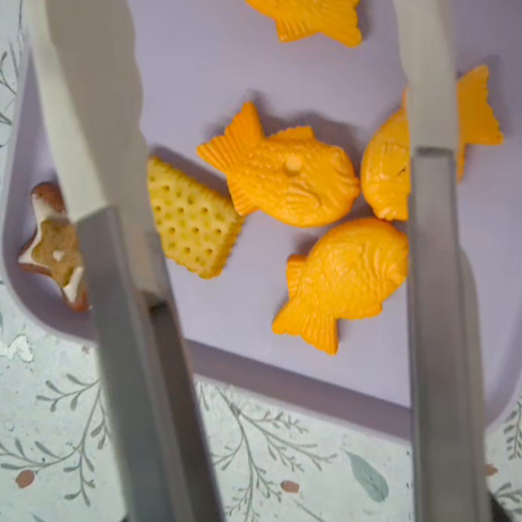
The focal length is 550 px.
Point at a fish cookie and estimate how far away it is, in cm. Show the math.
Location: (353, 270)
Endpoints: (310, 250), (369, 316)
Size in the image = √((369 − 310)² + (316 − 250)²) = 89 px
Real size ≈ 3.5 cm
Depth = focal length × real size / size in the image = 550 × 3.5 / 89 = 21.6 cm
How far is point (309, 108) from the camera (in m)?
0.224
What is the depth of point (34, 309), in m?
0.233
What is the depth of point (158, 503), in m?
0.062
